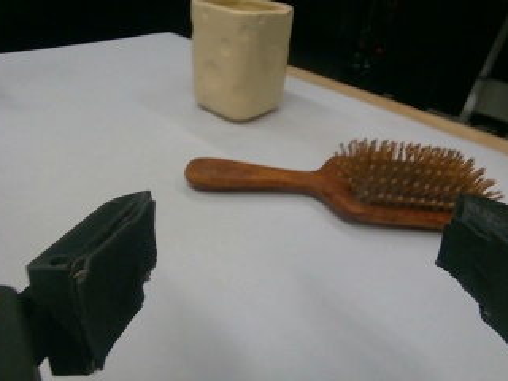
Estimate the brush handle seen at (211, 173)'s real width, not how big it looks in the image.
2.0 cm.

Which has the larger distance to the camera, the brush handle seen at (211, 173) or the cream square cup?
The cream square cup.

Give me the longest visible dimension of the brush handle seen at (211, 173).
10.1 cm.

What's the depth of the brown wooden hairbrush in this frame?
25.5 cm.

